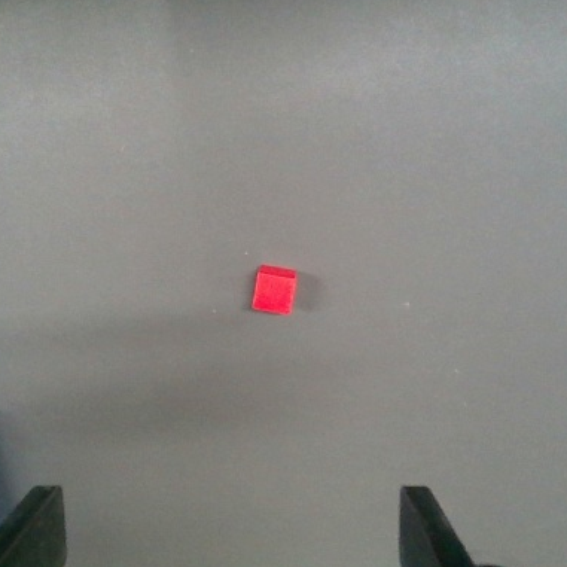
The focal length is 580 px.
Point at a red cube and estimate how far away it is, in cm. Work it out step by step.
Location: (276, 283)
Edges: (271, 311), (278, 268)
Apparent size = sqrt((278 - 271)^2 + (311 - 268)^2) = 44 px
Real size: about 4.1 cm
Depth = focal length * real size / apparent size = 580 * 4.1 / 44 = 54.0 cm
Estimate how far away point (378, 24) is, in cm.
50.1
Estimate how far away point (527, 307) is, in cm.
55.8
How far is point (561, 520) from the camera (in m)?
0.62
